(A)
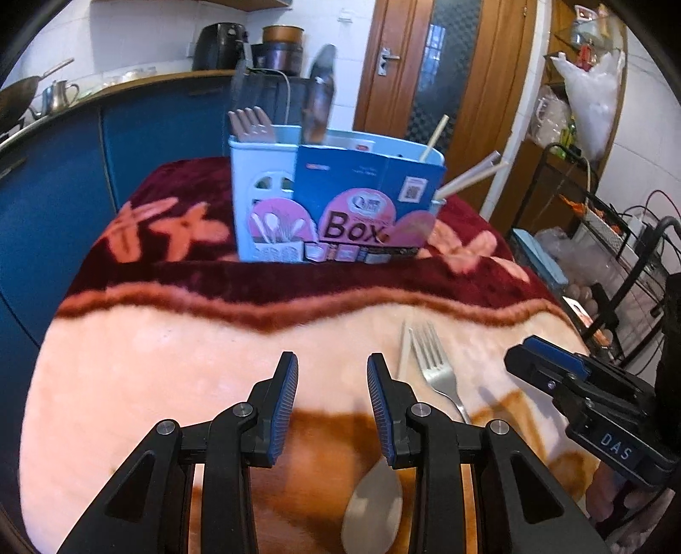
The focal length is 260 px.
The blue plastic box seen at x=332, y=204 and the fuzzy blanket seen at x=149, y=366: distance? 17.8 cm
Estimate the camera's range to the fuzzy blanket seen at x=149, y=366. 14.0 cm
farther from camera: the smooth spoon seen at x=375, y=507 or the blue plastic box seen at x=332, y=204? the blue plastic box
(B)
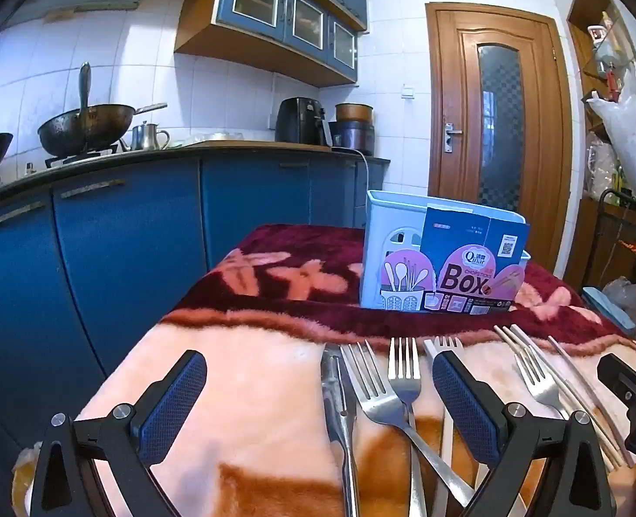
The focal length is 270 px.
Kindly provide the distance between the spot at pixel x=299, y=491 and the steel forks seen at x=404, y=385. 10.0 cm
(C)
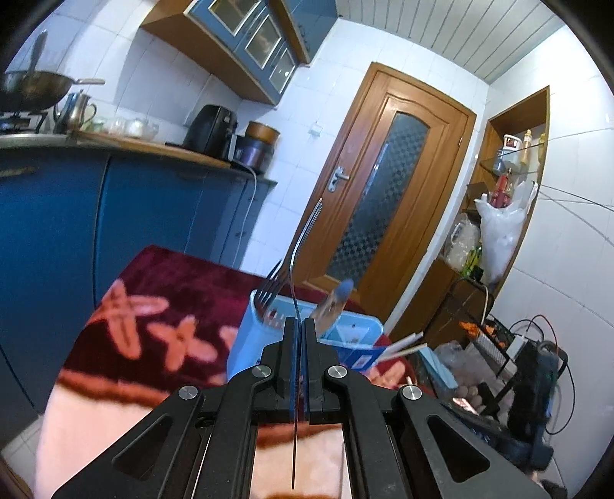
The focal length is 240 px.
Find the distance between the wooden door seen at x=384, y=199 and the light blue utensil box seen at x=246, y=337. 146.1 cm
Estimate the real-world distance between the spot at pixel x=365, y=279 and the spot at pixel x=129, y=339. 153.5 cm
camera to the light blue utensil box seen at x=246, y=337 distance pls 23.3 cm
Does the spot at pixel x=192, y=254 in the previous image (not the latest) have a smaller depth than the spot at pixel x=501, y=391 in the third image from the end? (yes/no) no
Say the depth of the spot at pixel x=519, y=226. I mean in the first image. 67.2 cm
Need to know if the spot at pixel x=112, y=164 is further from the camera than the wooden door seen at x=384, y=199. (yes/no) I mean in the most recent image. no
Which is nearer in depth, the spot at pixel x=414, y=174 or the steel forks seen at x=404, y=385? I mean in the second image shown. the steel forks seen at x=404, y=385
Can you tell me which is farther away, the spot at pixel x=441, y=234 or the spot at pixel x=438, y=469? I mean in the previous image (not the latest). the spot at pixel x=441, y=234
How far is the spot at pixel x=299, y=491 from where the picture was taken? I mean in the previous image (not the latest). 9.5 cm
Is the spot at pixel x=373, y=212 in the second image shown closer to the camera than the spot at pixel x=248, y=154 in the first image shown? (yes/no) no
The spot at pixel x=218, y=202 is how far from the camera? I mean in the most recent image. 103.6 cm
